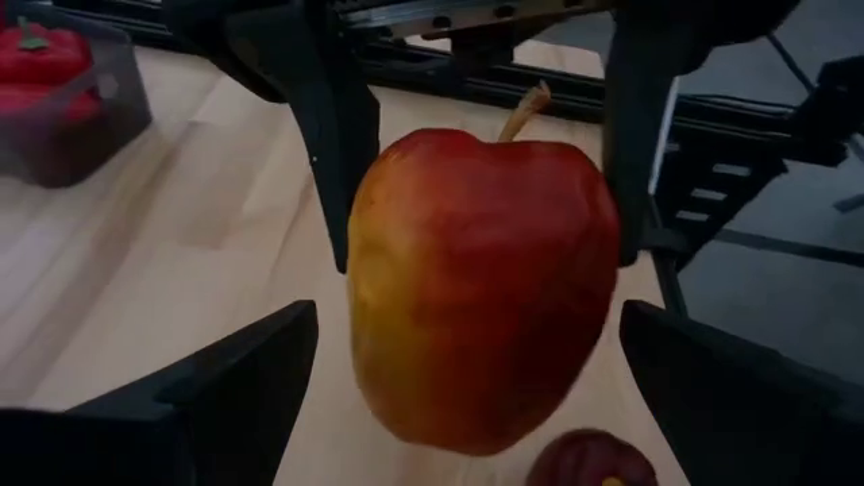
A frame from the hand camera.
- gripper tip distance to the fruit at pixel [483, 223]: 1 in
